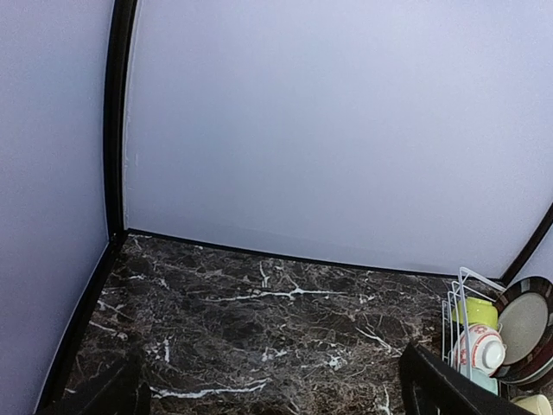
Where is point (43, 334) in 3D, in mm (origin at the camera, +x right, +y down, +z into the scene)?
(-316, 175, 306)

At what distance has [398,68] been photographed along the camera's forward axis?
45.6 centimetres

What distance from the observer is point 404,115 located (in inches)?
19.86

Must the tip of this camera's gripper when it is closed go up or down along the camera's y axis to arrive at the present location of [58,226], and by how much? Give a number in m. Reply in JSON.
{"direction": "up", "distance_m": 0.029}

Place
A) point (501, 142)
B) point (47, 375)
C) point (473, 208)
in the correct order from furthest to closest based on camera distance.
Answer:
point (473, 208), point (501, 142), point (47, 375)

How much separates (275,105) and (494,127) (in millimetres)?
498

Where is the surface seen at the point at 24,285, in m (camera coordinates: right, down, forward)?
(-0.297, 0.093, 0.267)

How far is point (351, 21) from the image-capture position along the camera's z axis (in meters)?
0.411

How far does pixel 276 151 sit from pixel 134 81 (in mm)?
286

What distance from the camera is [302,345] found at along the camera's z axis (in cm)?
45.1

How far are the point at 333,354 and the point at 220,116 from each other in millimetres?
447

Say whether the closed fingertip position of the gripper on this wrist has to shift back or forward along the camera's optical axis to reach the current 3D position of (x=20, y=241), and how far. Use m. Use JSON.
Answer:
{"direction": "forward", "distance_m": 0.165}

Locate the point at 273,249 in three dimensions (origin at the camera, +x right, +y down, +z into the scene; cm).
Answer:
(0.9, 9.0, 65.8)

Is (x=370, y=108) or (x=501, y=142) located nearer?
(x=370, y=108)

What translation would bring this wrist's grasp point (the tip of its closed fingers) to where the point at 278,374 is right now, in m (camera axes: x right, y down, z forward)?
(0.011, 0.193, 0.304)

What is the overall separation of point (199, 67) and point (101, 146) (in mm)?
223

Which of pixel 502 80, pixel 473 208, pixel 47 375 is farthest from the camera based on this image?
pixel 473 208

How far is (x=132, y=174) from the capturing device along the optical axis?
54.0cm

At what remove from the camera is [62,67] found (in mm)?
276

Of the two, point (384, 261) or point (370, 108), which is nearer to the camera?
point (370, 108)

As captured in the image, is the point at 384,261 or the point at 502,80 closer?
the point at 502,80

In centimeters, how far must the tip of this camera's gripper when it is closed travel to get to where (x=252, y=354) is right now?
36.6

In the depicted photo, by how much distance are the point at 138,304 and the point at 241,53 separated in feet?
1.447

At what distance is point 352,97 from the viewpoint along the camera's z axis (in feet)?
1.589

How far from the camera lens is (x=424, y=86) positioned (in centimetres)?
47.3

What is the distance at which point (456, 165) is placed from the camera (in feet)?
1.861

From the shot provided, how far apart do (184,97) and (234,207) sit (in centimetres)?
23.6
